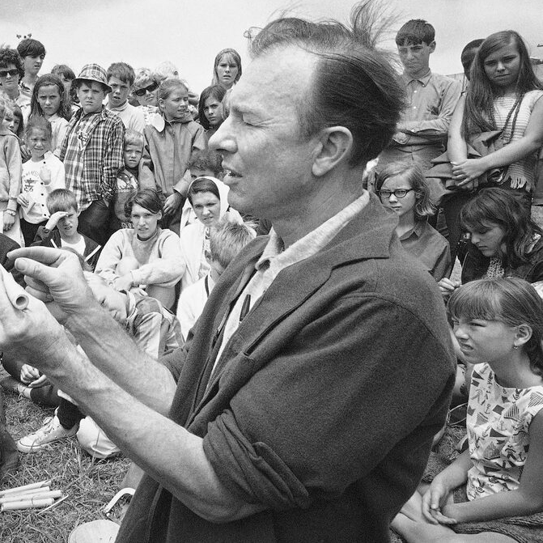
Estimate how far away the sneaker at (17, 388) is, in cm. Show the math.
Edge pixels: (0, 380), (31, 397)
Physical span across the view ≈ 26.6 cm
Span in the image = √((31 - 0)² + (397 - 380)²) = 35 px
Focal length ≈ 650 px
Depth = focal length · physical span / span in the image = 650 · 26.6 / 35 = 494.0 cm
